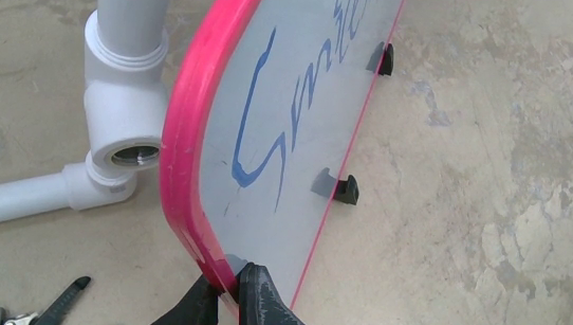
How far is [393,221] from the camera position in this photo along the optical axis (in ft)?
1.371

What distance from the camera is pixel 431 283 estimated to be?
408mm

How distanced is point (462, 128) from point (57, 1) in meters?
0.407

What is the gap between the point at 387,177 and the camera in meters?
0.434

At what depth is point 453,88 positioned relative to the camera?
20.00 inches

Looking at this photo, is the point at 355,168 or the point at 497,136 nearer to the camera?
the point at 355,168

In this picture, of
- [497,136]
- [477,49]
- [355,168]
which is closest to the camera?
[355,168]

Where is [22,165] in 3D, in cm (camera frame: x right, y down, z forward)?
(-19.6, 0.2, 32.5)

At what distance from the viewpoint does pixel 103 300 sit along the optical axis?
309 millimetres

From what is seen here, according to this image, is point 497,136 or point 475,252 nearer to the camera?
point 475,252

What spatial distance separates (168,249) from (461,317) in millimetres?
266

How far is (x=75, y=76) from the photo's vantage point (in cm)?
36.6

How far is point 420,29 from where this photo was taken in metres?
0.525

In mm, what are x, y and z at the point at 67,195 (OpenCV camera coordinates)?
(-155, 23, 311)

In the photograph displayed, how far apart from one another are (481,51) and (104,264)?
1.538 feet

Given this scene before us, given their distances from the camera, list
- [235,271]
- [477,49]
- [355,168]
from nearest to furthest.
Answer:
[235,271], [355,168], [477,49]

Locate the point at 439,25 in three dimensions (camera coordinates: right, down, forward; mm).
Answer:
(172, -153, 538)

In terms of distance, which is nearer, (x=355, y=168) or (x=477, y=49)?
(x=355, y=168)

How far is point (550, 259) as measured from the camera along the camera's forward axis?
1.526ft

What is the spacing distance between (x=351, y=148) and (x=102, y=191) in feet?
0.747

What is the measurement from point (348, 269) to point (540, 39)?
0.413 metres

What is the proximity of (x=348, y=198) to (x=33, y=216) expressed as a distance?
0.250m

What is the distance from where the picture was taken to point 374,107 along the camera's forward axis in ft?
1.512
